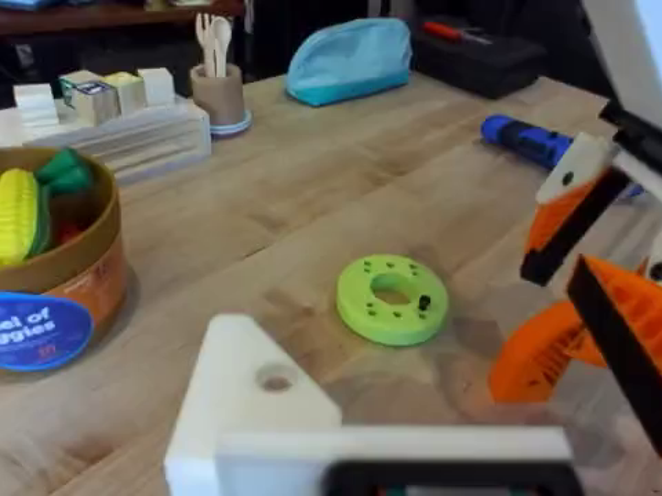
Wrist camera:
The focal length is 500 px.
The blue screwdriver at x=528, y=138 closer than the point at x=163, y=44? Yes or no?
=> yes
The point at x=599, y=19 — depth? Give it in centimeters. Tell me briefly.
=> Close to 23.0 cm.
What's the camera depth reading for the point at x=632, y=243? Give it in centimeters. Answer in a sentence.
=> I'd say 51.5 cm.
